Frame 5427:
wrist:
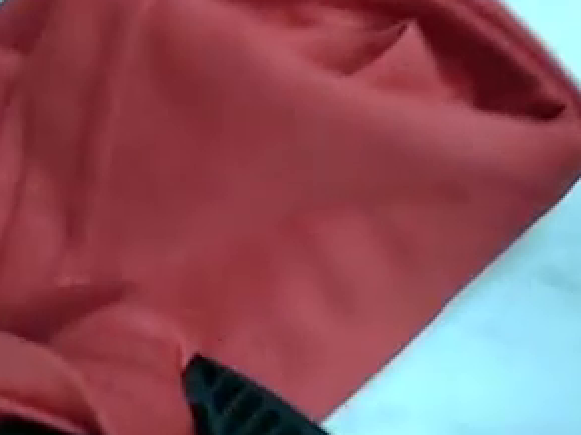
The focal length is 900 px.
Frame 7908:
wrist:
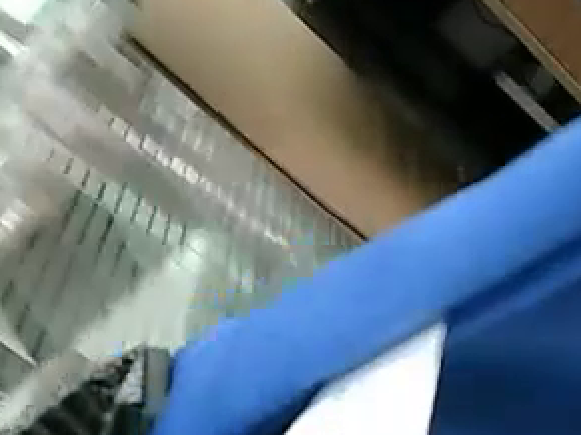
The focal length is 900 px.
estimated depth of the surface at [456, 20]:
202.6 centimetres
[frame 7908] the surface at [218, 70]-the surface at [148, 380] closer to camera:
The surface at [148, 380]
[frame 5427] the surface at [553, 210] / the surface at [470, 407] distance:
4.8 centimetres
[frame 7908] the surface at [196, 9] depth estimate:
184.4 centimetres
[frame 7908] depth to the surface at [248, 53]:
189.6 centimetres
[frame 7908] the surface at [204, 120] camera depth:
181.9 centimetres
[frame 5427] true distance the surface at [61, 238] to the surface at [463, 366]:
9.5 centimetres
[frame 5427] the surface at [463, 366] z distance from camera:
20.7 centimetres
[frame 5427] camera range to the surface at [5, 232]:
17.2 centimetres
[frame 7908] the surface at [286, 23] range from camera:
197.3 centimetres
